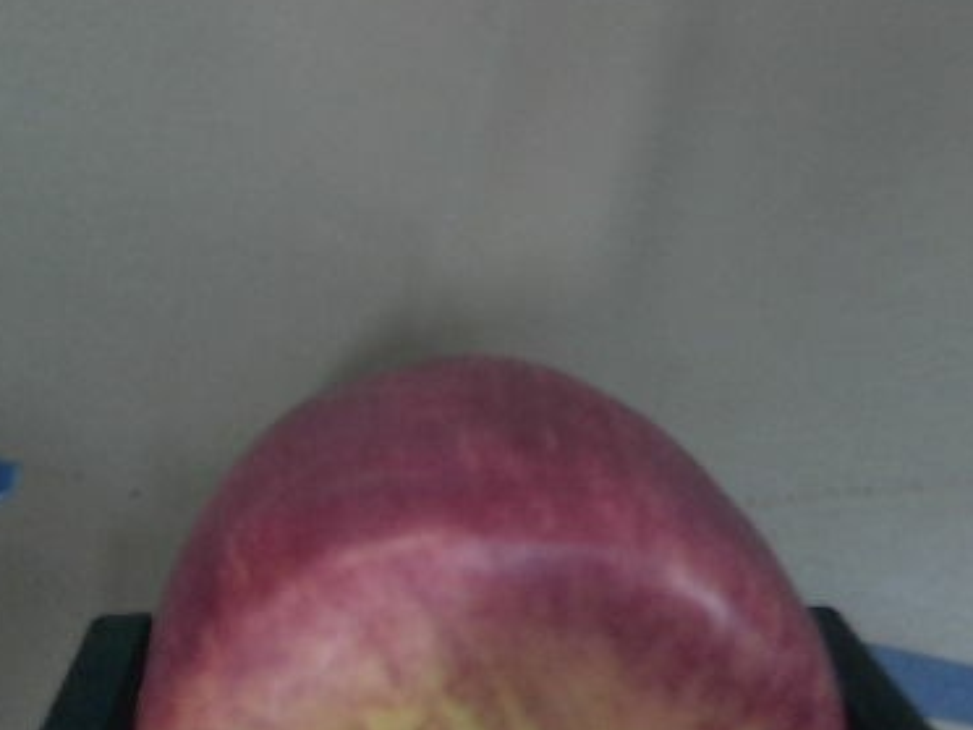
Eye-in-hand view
(1) Self-check: in my camera frame, up or down to aim at the red apple seen at (472, 613)?
Solution: up
